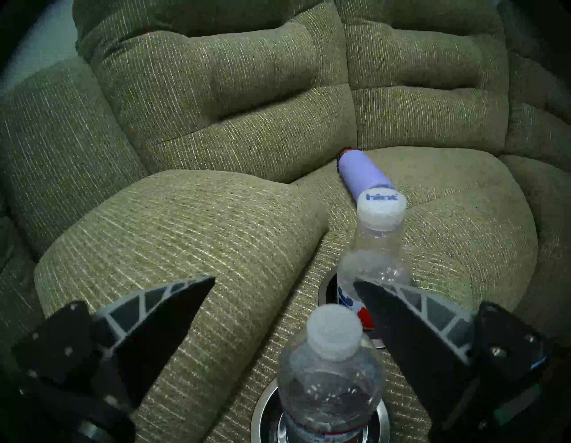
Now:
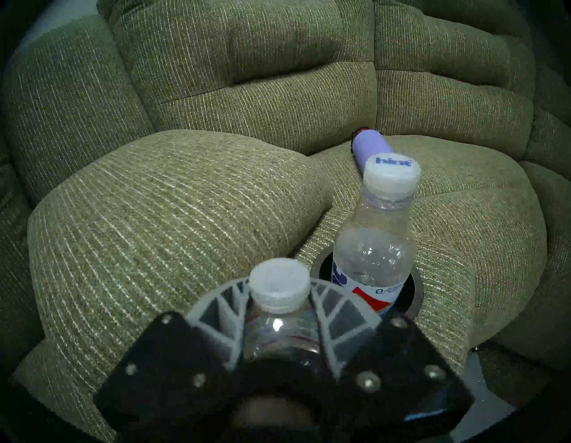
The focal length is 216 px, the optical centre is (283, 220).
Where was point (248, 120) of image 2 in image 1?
[237, 153]
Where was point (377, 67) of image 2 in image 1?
[352, 87]
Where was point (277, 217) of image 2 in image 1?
[281, 251]
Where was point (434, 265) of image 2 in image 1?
[429, 275]
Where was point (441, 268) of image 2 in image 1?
[436, 277]
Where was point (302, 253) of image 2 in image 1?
[307, 279]
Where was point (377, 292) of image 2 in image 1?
hidden
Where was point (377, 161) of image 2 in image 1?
[368, 198]
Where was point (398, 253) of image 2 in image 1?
[395, 272]
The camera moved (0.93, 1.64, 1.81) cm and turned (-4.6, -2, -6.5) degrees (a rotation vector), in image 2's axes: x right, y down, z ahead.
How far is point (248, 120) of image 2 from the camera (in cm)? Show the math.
Match in image 1: (237, 153)
Lens distortion: small
With the camera's turn undone = (237, 153) rotated by (4.6, 2, 6.5) degrees = (253, 129)
Disparity in y = 129 - 120 = 9 px, too small to triangulate
Depth by eye ≈ 46.8 cm
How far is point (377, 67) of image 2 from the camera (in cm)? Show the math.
Match in image 1: (352, 87)
Lens distortion: too large to triangulate
Depth by eye ≈ 59.6 cm
